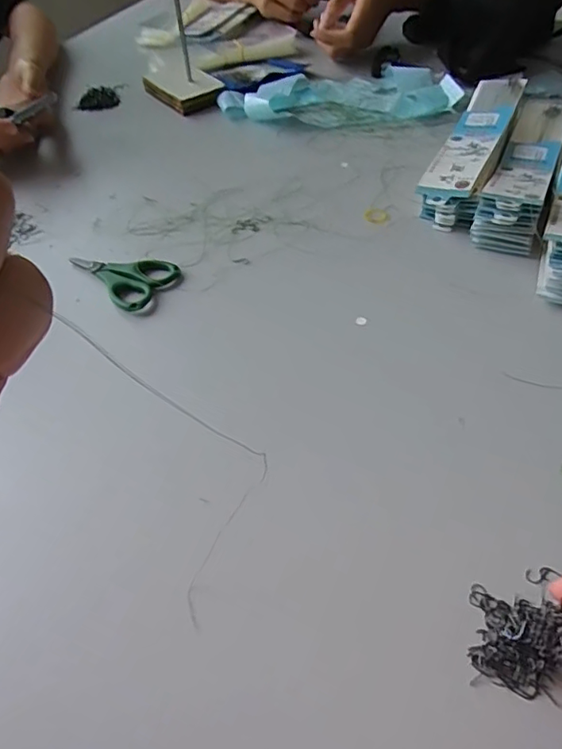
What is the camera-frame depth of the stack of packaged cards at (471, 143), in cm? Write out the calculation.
Edge pixels: (504, 77), (438, 230)
Physical size parallel to the image plane ≈ 15.5 cm
Size in pixels = sqrt((504 - 438)^2 + (230 - 77)^2) = 167 px
Focal length ≈ 540 px
Distance = focal length * physical size / size in pixels = 540 * 15.5 / 167 = 50.1 cm
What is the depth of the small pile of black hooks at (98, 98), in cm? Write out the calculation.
Edge pixels: (75, 106), (120, 100)
Physical size parallel to the image plane ≈ 5.4 cm
Size in pixels = sqrt((120 - 75)^2 + (106 - 100)^2) = 45 px
Distance = focal length * physical size / size in pixels = 540 * 5.4 / 45 = 64.8 cm
